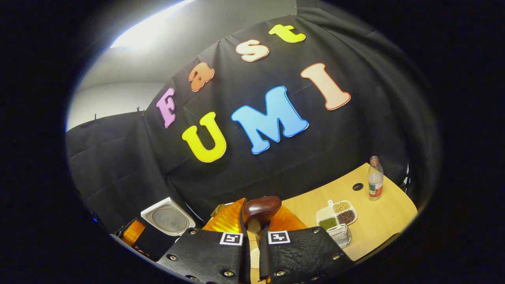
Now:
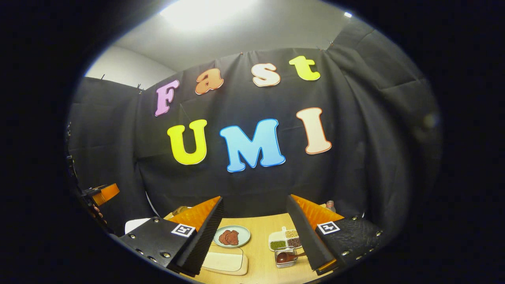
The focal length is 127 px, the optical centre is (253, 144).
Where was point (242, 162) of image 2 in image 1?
[264, 140]
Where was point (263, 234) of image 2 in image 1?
[309, 214]
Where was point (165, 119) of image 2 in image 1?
[175, 127]
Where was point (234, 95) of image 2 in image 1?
[231, 78]
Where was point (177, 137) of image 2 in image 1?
[193, 139]
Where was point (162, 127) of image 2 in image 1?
[176, 135]
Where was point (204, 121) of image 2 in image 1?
[212, 113]
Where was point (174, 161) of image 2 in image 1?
[199, 162]
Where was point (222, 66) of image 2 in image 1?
[206, 58]
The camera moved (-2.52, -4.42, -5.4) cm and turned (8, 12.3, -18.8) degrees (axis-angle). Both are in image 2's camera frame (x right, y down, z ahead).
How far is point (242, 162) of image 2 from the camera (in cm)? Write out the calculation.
Same point in image 1: (264, 140)
Lens distortion: small
Without the rotation = (264, 140) rotated by (-8, -12.3, 18.8) degrees = (235, 157)
Parallax in x = 235 - 242 = -7 px, too small to triangulate
Depth by eye ≈ 70.0 cm
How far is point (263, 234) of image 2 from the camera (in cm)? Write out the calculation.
Same point in image 1: (309, 214)
Lens distortion: too large to triangulate
Depth by eye ≈ 46.6 cm
